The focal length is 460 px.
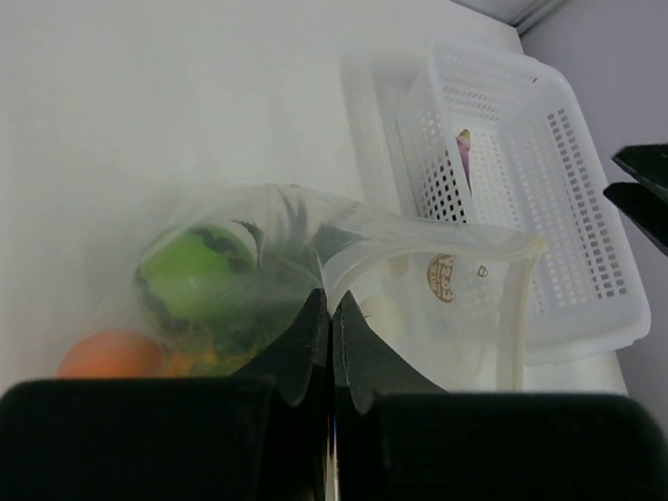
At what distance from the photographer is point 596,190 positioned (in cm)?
56.1

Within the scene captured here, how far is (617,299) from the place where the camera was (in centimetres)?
53.9

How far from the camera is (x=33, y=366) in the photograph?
29.8cm

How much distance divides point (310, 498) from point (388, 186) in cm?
45.7

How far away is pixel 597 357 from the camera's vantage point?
0.625 metres

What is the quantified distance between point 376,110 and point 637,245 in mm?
440

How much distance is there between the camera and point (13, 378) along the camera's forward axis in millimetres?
290

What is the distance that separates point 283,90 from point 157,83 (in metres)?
0.130

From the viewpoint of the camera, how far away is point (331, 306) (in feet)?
0.418

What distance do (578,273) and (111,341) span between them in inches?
20.91

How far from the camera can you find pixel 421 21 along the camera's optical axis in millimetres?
649

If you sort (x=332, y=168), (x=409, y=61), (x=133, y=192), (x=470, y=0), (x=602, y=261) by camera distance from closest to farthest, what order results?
(x=133, y=192), (x=332, y=168), (x=602, y=261), (x=409, y=61), (x=470, y=0)

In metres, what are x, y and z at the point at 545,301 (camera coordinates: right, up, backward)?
(0.273, -0.066, -0.591)

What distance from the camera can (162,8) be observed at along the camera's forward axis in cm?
43.2

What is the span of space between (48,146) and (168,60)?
5.50 inches

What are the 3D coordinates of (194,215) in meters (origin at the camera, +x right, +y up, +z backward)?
(-0.118, 0.029, -0.382)

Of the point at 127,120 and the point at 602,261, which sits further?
the point at 602,261

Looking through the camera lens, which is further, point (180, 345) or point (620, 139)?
point (620, 139)

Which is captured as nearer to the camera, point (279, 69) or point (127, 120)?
point (127, 120)

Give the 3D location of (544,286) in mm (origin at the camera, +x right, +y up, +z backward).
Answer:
(275, -47, -597)

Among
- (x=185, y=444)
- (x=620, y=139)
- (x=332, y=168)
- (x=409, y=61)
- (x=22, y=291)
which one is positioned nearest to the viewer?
(x=185, y=444)

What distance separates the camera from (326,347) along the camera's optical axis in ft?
0.322

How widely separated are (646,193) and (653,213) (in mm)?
18
